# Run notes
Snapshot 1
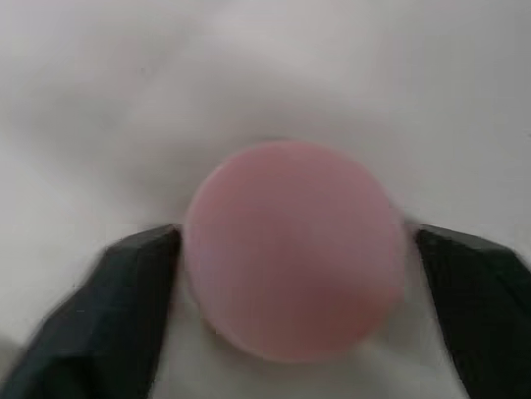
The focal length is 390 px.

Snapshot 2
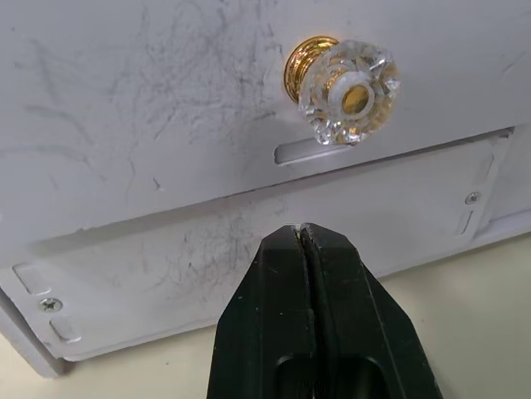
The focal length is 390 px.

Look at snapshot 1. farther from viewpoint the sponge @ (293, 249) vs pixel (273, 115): pixel (273, 115)
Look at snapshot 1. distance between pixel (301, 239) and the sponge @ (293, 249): 3 millimeters
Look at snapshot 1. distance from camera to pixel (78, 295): 64 millimeters
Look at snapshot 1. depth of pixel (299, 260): 82 millimeters
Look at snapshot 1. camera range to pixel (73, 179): 107 millimeters
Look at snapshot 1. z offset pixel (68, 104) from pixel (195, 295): 32 millimeters
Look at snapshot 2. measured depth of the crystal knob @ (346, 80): 70 millimeters
